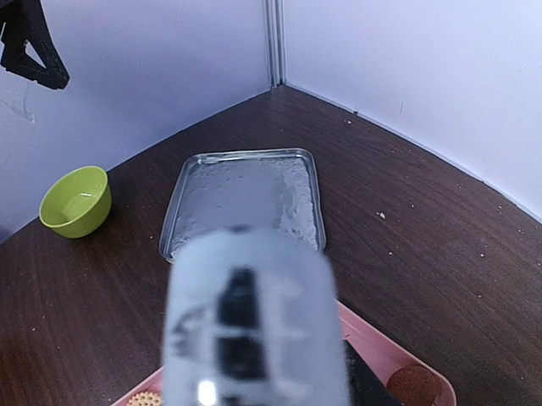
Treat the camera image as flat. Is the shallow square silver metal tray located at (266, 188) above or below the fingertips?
In the camera image, the shallow square silver metal tray located at (266, 188) is above the fingertips.

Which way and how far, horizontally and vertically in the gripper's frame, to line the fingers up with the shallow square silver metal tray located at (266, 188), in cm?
It's 1.4cm to the left and 4.7cm down.

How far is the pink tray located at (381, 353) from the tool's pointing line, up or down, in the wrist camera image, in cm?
Just 12.5cm down.

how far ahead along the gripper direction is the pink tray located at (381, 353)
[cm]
8.5cm in the pointing direction.

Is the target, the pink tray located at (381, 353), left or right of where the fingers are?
My answer: right.

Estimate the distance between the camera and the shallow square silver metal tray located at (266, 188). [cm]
37.2cm, roughly.

